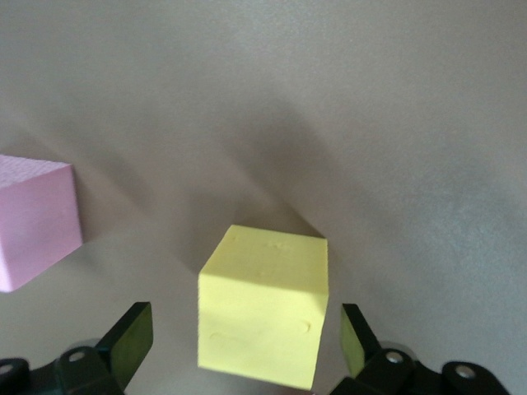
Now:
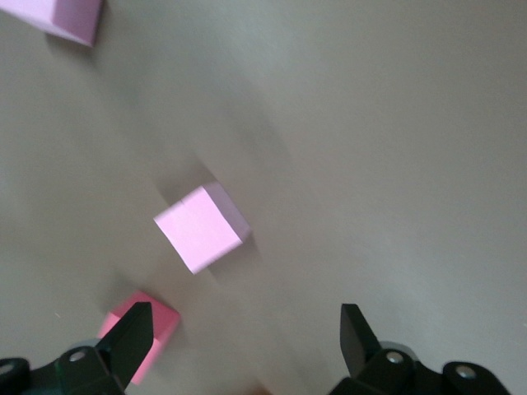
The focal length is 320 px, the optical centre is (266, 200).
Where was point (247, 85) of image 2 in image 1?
[337, 277]
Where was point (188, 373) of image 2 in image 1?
out of view
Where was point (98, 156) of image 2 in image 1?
[142, 372]
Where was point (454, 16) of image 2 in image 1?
out of view
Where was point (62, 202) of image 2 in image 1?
out of view
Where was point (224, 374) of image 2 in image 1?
out of view
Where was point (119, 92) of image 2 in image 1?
[145, 300]
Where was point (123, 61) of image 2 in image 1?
[137, 261]
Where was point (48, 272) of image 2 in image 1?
out of view
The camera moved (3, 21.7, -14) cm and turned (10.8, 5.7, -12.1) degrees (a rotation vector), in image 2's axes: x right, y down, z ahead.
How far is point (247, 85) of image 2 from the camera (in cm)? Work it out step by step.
Match in image 1: (337, 277)
Lens distortion: small
With the camera's turn undone = (337, 277) rotated by (-10.8, -5.7, 12.1) degrees = (283, 353)
Shift in y = 353 - 85 = 268 px
Pixels from centre = 353 - 200 = 153 px
Depth = (focal length * move down - pixels from centre * move ahead) / shift = (320 * 21.7 - 153 * (-14)) / 268 = (6944 - (-2142)) / 268 = 9086 / 268 = 33.9 cm
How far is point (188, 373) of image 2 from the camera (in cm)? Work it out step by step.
Match in image 1: out of view, so can't triangulate
Depth ~ 39.3 cm
